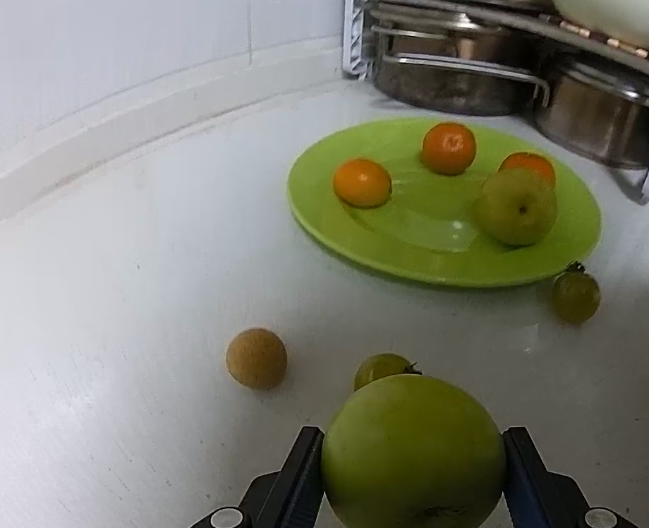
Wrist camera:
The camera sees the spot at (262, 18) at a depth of 45.2 cm.
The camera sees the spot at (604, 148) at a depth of 35.6 cm.
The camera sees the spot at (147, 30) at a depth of 38.0 cm.
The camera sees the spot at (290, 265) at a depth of 26.2 cm.
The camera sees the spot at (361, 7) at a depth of 47.2 cm.
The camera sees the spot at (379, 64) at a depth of 47.4 cm.
